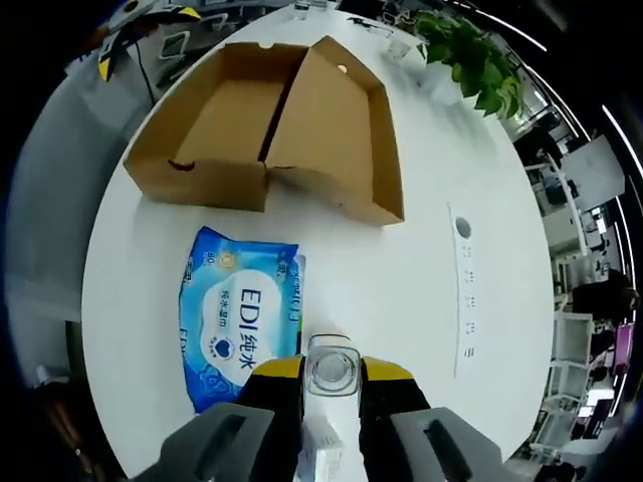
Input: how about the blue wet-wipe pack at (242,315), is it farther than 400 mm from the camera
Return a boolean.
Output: false
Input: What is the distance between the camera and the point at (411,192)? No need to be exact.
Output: ~300 mm
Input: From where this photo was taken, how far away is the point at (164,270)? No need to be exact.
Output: ~185 mm
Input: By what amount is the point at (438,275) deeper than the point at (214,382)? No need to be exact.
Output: ~129 mm
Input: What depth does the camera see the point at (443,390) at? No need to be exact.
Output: ~243 mm
